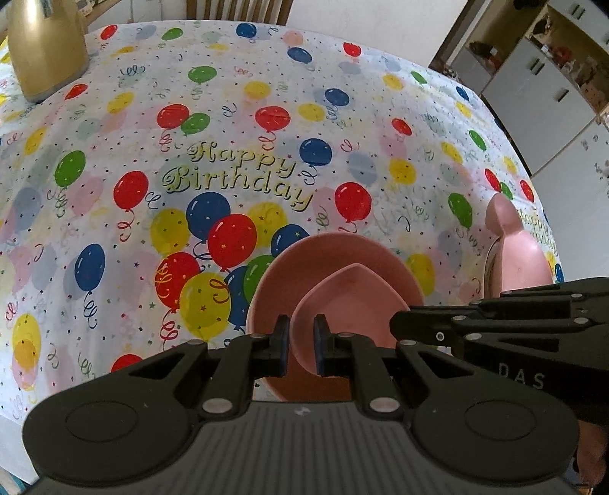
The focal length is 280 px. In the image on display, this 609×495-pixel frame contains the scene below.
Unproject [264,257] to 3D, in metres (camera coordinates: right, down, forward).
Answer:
(-0.033, 0.003, 0.255)

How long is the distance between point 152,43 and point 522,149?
2.494 meters

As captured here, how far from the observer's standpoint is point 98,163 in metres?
0.250

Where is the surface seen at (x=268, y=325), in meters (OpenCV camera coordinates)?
(-0.018, 0.038, 0.147)

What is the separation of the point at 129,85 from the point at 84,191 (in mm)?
192

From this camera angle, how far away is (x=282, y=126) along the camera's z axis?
0.325 m

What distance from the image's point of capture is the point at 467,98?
1.729 feet

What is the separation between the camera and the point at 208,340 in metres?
0.215

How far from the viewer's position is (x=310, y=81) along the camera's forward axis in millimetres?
384

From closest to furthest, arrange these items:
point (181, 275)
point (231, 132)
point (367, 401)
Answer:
point (367, 401) < point (181, 275) < point (231, 132)

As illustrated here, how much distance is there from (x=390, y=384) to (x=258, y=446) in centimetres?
3.9

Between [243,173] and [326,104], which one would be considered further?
[326,104]

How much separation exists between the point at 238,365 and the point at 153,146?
290 millimetres

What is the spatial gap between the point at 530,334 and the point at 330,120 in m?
0.350

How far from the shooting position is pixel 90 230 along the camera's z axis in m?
0.221

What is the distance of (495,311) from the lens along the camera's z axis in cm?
12.9

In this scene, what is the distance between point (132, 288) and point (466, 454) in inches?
9.86

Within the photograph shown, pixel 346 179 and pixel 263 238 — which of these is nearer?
pixel 263 238

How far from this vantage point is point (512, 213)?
29.9cm

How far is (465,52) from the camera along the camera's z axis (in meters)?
2.030

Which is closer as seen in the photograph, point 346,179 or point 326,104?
point 346,179

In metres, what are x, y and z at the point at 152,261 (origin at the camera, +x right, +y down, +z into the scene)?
(-0.132, 0.007, 0.228)

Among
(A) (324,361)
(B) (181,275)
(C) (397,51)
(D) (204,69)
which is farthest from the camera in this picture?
(C) (397,51)
